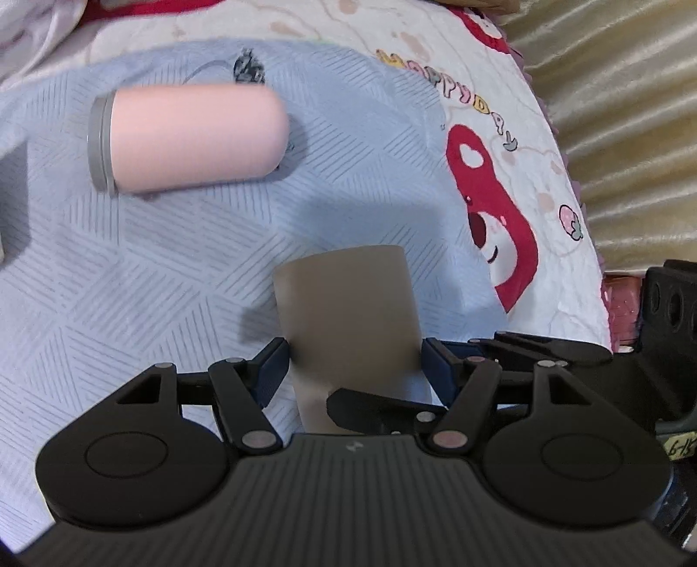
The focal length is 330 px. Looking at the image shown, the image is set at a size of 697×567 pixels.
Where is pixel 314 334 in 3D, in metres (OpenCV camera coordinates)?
(-0.016, 0.027, 0.136)

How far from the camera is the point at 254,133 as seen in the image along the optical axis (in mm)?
158

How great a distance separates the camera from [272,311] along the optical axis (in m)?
0.198

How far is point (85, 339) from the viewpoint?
138mm

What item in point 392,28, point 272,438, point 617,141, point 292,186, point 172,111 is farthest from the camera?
point 617,141

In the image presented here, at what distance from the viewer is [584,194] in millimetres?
660

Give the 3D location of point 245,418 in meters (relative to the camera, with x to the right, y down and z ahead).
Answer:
(-0.025, 0.035, 0.069)

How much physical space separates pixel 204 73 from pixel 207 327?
187 millimetres

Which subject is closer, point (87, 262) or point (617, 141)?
point (87, 262)

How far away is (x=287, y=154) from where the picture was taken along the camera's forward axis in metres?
0.219

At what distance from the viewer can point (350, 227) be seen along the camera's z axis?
0.773 feet

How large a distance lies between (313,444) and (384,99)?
300mm

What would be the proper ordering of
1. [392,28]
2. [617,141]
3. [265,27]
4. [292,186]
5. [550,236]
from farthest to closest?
[617,141] > [550,236] > [392,28] > [265,27] > [292,186]

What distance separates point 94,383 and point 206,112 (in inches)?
6.47

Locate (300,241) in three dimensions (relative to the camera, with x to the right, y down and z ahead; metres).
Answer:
(-0.035, -0.020, 0.214)

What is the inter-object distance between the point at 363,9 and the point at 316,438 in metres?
0.445

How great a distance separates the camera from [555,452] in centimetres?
5.0

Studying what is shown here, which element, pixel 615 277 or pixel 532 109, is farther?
pixel 615 277

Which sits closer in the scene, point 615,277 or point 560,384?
point 560,384

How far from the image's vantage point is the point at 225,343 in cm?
18.0

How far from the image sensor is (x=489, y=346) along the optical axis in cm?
18.0

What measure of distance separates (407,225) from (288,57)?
179 mm

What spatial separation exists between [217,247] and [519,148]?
44.5 cm
